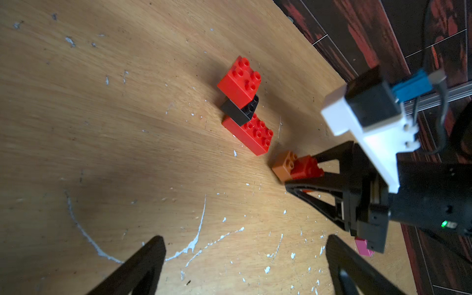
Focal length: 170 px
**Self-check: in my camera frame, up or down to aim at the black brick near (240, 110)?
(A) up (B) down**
A

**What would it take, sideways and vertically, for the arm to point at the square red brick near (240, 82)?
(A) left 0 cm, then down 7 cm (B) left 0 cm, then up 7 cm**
B

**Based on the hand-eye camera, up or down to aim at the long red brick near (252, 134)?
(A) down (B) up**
B

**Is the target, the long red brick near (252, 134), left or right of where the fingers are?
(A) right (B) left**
A

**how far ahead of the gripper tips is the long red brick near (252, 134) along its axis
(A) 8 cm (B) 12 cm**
B

